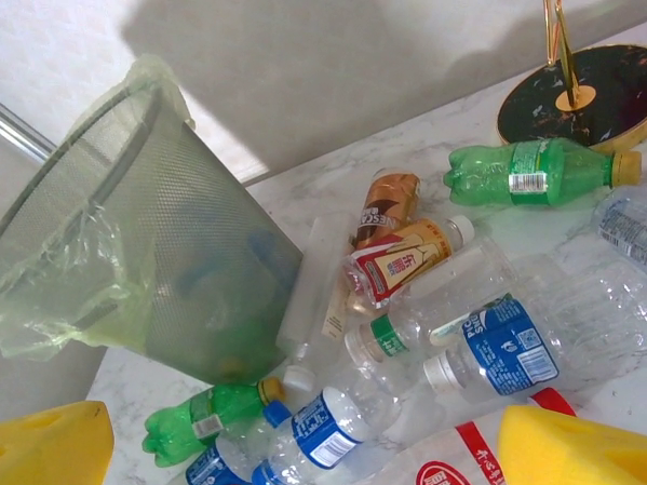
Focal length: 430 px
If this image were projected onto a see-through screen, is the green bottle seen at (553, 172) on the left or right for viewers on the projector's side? right
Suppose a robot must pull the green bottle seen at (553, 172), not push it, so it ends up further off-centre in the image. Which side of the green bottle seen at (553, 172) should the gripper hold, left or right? right
